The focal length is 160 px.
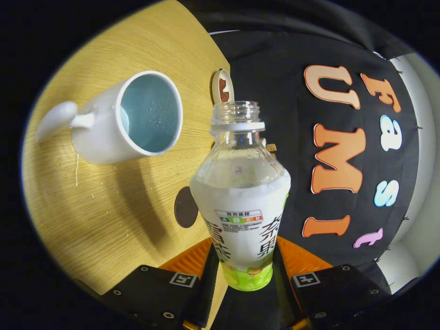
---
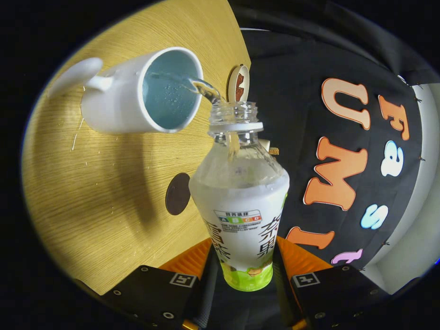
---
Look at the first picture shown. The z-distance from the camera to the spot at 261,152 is 0.08 m.
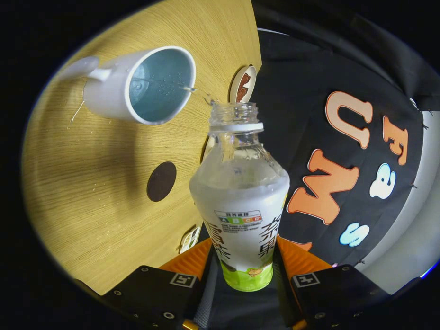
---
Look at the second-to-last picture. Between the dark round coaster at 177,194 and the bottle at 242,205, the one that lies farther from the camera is the dark round coaster.
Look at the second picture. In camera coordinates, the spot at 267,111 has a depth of 0.67 m.
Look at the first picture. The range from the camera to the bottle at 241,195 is 0.07 m.
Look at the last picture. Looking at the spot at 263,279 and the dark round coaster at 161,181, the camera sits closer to the spot at 263,279.
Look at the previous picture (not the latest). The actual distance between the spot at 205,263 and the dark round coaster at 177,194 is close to 0.27 m.
